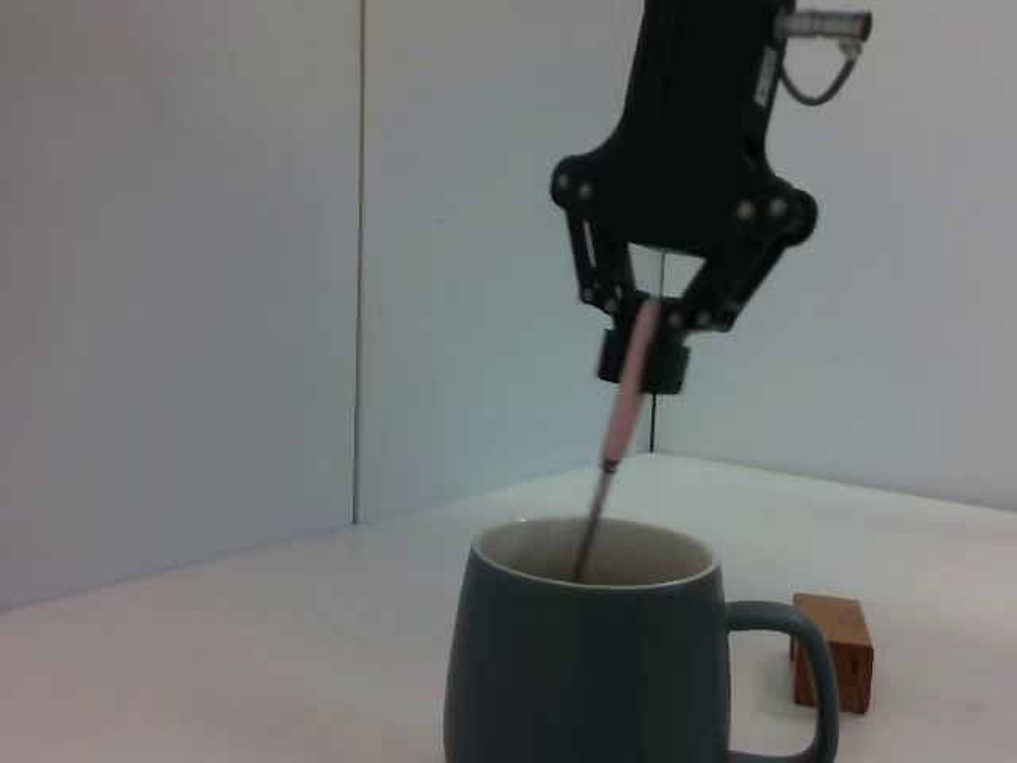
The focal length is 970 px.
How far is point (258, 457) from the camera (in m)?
0.62
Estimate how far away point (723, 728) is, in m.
0.29
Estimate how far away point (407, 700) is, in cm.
41.9
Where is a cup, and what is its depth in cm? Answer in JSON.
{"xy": [606, 668], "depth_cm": 26.1}
